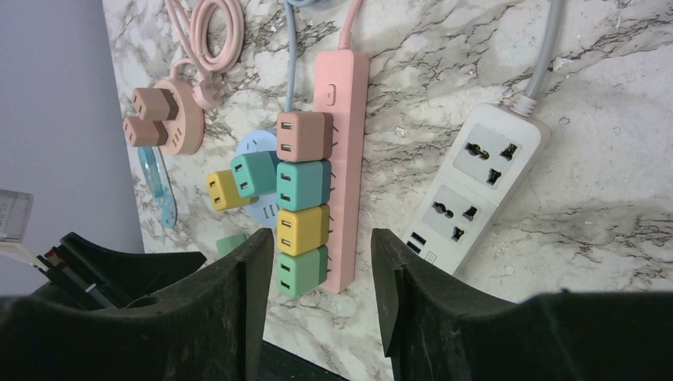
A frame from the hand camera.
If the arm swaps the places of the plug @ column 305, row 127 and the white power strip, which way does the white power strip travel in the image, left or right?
left

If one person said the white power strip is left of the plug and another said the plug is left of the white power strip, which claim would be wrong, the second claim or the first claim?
the first claim

